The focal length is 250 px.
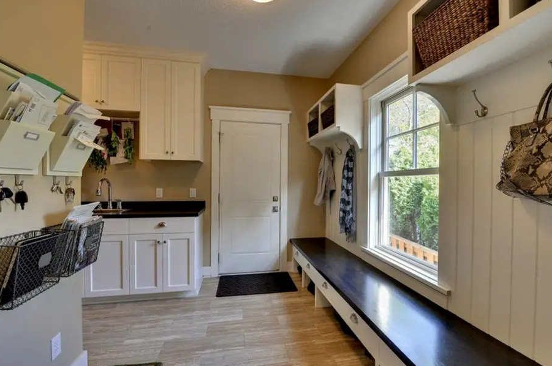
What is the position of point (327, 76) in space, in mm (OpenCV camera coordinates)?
(716, -1471, 3429)

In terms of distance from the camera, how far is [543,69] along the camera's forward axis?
970mm

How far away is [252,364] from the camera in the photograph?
1.72 meters

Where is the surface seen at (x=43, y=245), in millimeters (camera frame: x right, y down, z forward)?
(-1020, 274, 1158)

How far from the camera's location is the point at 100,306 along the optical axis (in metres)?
2.56

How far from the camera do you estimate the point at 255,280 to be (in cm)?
314

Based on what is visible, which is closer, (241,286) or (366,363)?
(366,363)

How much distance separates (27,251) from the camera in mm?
1066

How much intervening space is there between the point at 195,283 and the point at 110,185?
1494 mm

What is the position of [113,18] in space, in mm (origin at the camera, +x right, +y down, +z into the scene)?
(-1441, -1467, 2298)

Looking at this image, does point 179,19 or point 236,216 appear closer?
point 179,19

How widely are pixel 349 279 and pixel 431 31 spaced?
170 centimetres

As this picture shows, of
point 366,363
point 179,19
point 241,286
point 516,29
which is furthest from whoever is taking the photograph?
point 241,286

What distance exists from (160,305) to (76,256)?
142 centimetres

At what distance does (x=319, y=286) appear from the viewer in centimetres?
229

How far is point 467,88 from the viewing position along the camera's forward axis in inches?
51.7

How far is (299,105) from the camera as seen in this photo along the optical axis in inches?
137

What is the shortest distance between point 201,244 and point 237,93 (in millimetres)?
1989

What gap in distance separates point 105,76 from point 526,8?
336 centimetres

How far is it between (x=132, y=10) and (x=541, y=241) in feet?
10.2

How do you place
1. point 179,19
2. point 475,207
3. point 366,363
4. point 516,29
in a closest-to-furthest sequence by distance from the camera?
point 516,29 < point 475,207 < point 366,363 < point 179,19

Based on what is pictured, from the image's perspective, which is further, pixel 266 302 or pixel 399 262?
pixel 266 302

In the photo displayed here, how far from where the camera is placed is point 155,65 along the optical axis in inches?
111
